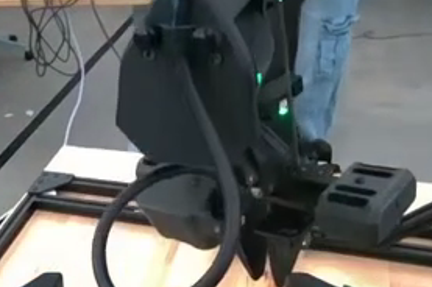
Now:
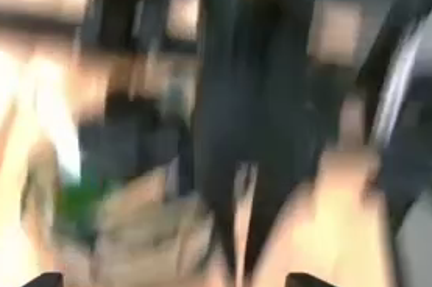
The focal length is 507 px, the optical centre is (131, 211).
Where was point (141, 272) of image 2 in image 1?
out of view
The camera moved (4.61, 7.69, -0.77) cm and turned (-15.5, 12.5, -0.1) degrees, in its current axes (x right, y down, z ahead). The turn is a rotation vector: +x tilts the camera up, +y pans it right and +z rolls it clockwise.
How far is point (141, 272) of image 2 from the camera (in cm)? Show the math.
Match in image 1: out of view, so can't triangulate
Depth: about 47.6 cm
